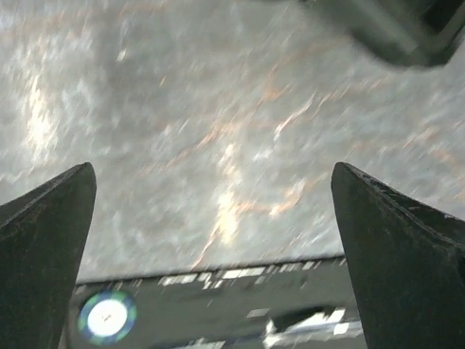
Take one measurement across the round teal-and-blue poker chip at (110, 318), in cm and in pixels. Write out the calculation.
True size: about 4.1 cm
Endpoints: (78, 318), (135, 318)
Size in pixels = 135 - 78 = 57 px
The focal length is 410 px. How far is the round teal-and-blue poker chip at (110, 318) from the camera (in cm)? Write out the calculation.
Depth = focal length * true size / size in pixels = 410 * 4.1 / 57 = 29.5 cm
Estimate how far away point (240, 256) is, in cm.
31.7
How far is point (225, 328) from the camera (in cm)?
32.6
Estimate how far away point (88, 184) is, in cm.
14.0
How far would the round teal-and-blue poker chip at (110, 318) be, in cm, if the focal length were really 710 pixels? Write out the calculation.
Depth = focal length * true size / size in pixels = 710 * 4.1 / 57 = 51.1 cm
